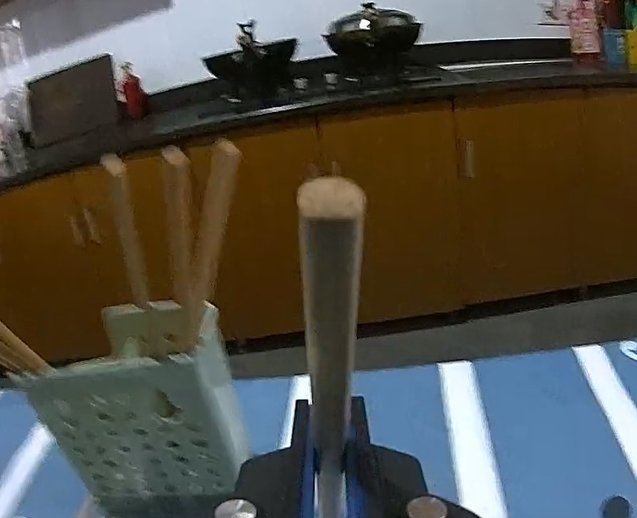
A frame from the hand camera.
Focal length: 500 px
Tell me which of pixel (433, 169) and pixel (363, 473) sits nearer to the lens. Return JSON. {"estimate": "pixel (363, 473)"}
How far away does pixel (82, 7) sit from the point where this was shot? (in m) Return JSON. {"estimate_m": 1.70}
Relative to the camera, is pixel (498, 179) nearer than pixel (461, 311)? Return JSON. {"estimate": true}
What's the depth of pixel (278, 123) in this frame? (in m) Return JSON. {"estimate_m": 1.35}
At what distance from the camera does pixel (359, 84) appear? (in m) Return JSON. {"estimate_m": 1.41}
dist pixel (498, 179) to pixel (363, 473)? (in m) Return JSON. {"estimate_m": 1.43}
